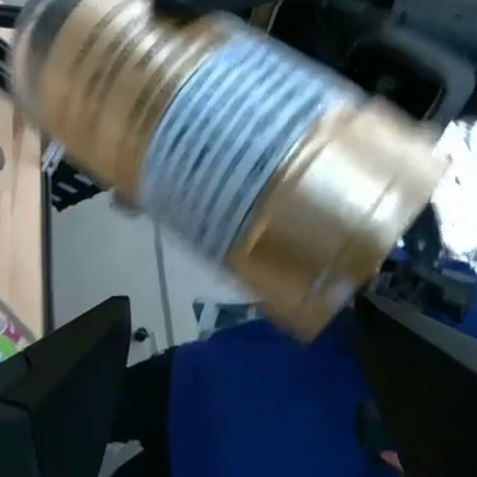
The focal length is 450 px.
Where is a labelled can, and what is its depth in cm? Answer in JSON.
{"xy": [284, 169], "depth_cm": 8.8}
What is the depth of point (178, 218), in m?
0.105
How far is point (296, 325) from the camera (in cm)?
9.8
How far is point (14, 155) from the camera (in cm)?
62.4
